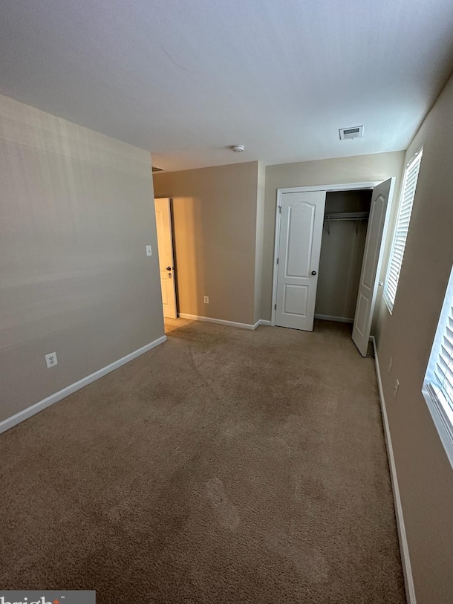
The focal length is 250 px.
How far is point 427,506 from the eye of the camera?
0.99 metres

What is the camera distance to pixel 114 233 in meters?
2.75

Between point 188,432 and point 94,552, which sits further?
point 188,432

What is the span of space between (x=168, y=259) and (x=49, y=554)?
3723mm

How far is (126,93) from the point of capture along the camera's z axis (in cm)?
182

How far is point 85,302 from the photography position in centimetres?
255

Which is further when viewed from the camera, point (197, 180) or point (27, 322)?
point (197, 180)

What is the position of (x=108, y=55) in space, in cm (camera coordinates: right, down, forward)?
(-65, -137, 143)

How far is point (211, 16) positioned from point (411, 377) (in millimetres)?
2147

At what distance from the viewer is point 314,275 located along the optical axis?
3786mm

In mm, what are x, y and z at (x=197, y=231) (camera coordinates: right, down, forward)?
(-469, -1133, 4074)

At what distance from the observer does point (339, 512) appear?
4.47ft

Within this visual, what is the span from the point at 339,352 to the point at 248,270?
5.67 ft

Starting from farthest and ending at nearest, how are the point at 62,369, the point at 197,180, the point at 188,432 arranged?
the point at 197,180 > the point at 62,369 > the point at 188,432

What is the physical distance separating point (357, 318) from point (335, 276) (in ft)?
3.39

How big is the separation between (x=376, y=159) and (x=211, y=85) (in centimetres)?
245

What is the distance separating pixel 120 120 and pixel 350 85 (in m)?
1.84

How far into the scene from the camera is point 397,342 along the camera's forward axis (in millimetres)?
1977

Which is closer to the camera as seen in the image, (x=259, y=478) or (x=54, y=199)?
(x=259, y=478)

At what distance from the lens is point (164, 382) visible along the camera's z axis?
2640mm

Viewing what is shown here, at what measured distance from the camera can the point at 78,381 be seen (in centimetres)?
254

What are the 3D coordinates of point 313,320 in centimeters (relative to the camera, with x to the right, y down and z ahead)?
(147, 32, 415)

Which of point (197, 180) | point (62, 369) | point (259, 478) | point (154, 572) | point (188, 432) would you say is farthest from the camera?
point (197, 180)
